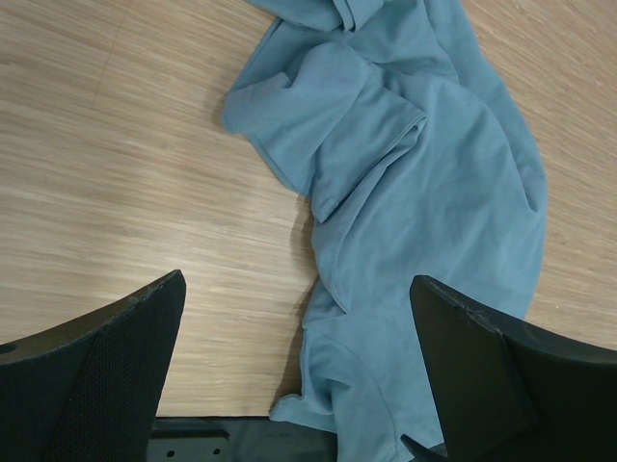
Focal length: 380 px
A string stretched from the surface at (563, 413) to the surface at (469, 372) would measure 0.035 meters.
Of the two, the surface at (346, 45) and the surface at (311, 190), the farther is the surface at (311, 190).
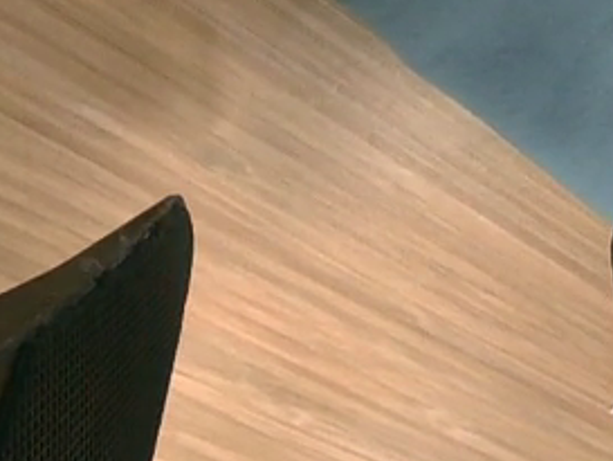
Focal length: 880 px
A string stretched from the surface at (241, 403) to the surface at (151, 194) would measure 0.063 meters.
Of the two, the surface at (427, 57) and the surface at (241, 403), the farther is the surface at (241, 403).
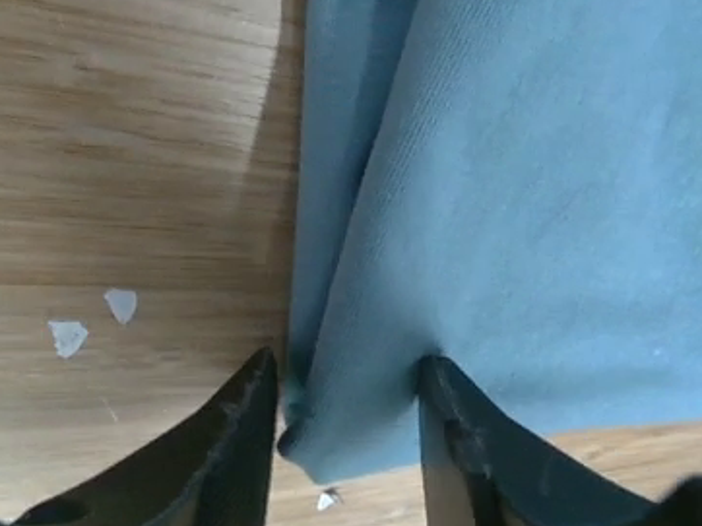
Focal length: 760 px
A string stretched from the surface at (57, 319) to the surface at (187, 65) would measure 0.047 meters.
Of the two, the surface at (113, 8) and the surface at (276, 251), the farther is the surface at (276, 251).
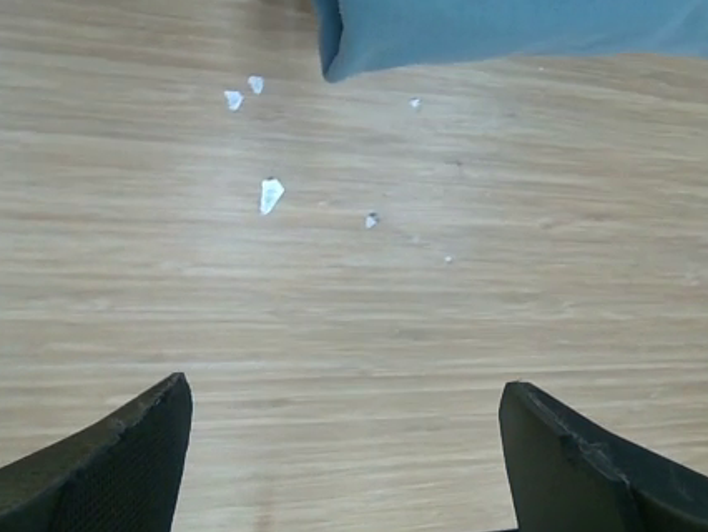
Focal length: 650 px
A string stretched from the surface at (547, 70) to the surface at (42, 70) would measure 0.199 meters.
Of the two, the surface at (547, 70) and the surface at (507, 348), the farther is the surface at (507, 348).
